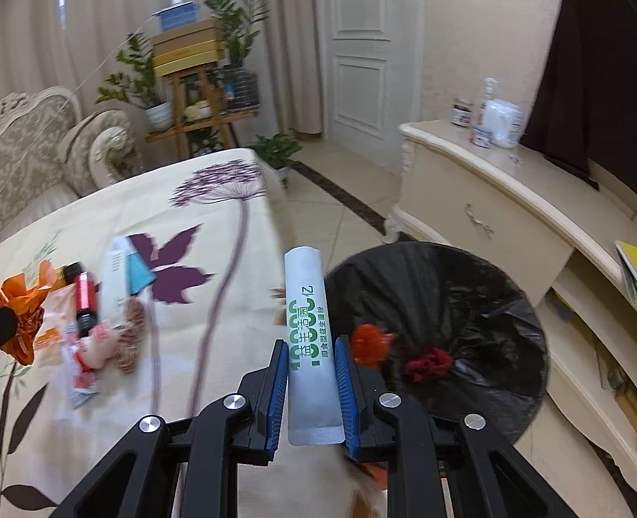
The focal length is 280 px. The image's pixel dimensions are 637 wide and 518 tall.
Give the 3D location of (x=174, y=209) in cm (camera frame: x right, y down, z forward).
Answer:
(-16.2, -5.8, 28.6)

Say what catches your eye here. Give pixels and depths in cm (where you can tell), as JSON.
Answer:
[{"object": "plant stand", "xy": [198, 94], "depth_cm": 110.4}, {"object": "white tube", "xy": [118, 269], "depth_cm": 20.5}, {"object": "ornate sofa", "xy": [24, 154]}, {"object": "white door", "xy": [363, 54], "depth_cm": 139.3}, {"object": "red bottle", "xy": [84, 299], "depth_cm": 17.3}, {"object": "cream cabinet", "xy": [512, 218], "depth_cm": 61.9}]

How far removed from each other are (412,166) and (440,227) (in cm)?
23.3

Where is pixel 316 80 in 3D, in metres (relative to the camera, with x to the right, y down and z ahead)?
(-0.003, -1.343, 1.803)

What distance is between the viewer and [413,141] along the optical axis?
0.837m

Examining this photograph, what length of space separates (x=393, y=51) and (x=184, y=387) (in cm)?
171.4

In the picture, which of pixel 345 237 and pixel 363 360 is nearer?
pixel 363 360

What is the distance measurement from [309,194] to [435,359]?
1.317 metres

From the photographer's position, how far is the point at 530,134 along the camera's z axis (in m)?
0.767

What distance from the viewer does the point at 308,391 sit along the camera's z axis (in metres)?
0.101

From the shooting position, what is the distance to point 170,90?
105.3 cm

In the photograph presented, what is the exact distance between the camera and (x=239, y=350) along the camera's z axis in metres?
0.160

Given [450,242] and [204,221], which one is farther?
[450,242]

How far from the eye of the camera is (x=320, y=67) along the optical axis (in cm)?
174.9

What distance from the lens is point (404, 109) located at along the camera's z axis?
1383mm

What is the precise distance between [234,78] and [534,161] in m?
1.258

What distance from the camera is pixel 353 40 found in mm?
1390

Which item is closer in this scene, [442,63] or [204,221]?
[204,221]
